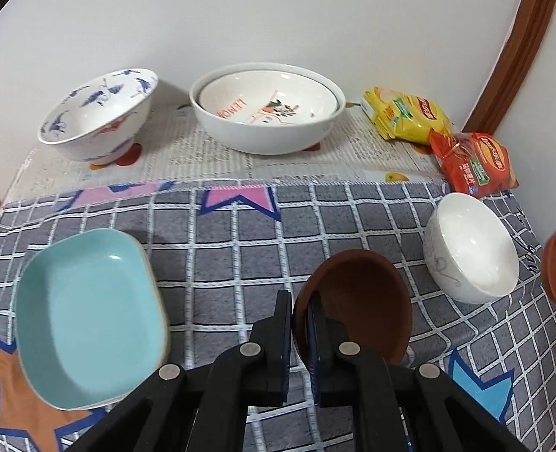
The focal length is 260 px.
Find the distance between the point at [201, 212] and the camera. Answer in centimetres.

24.4 cm from the camera.

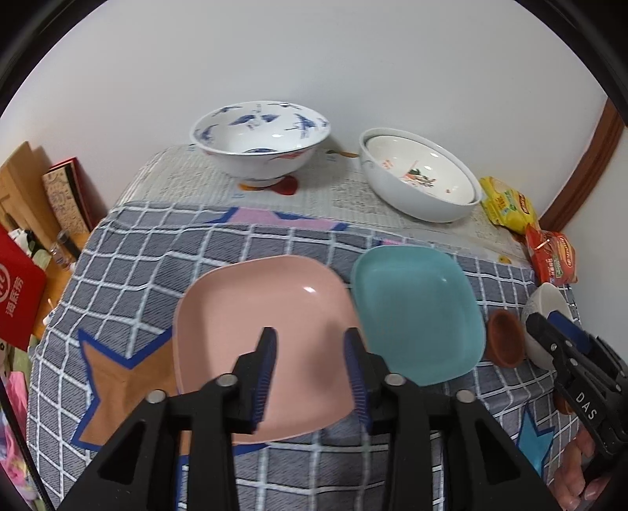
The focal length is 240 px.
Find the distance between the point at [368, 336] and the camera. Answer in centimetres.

21.0 cm from the camera.

